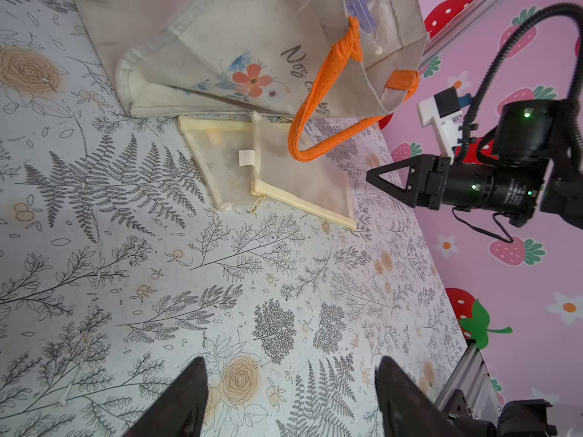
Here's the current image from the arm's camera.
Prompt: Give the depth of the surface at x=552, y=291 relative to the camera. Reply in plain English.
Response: The surface at x=552, y=291 sits 20.0 inches from the camera.

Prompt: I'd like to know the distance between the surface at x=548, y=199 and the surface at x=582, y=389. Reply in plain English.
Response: The segment joining the surface at x=548, y=199 and the surface at x=582, y=389 has a length of 19.6 inches.

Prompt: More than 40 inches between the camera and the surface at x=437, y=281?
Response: No

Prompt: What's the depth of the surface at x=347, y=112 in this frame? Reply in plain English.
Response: The estimated depth of the surface at x=347, y=112 from the camera is 11.6 inches.

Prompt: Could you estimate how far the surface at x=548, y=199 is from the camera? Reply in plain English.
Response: The distance between the lens and the surface at x=548, y=199 is 10.9 inches.

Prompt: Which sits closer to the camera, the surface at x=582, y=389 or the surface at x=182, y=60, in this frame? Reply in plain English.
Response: Between the surface at x=582, y=389 and the surface at x=182, y=60, the one closer to the camera is the surface at x=182, y=60.

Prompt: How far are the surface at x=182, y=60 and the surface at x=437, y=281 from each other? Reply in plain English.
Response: As the crow flies, the surface at x=182, y=60 to the surface at x=437, y=281 is 25.4 inches.

